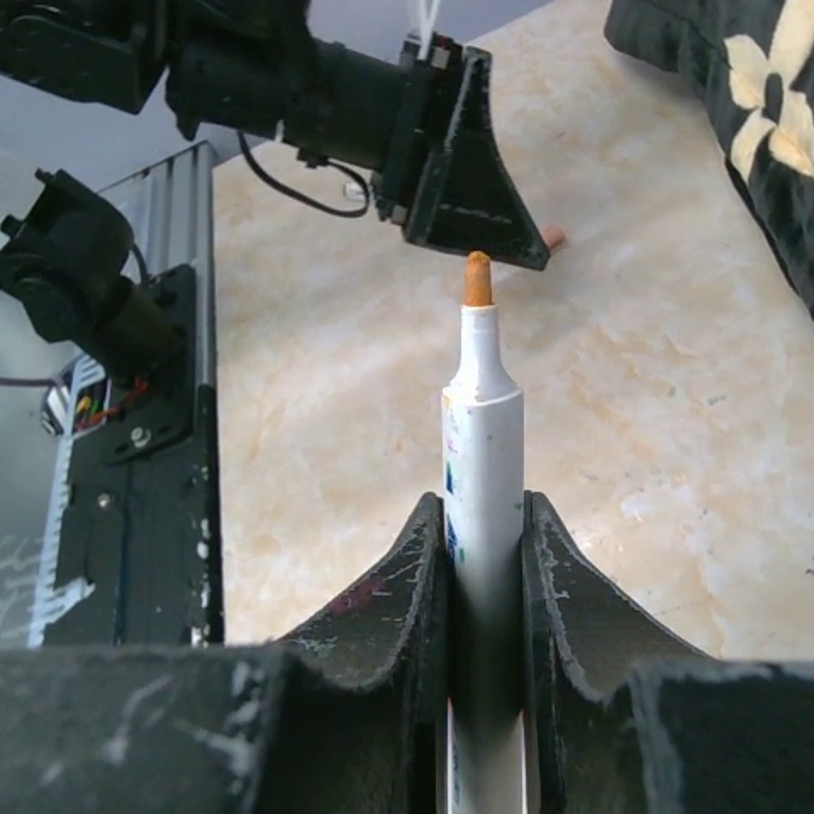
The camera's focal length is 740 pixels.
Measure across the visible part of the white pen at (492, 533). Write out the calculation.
True span ≈ 1.2 cm
Endpoints: (446, 533), (521, 533)
Apparent span = 521 - 446 = 75 px
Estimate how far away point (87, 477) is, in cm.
52.1
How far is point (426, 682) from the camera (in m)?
0.08
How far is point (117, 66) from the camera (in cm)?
33.3
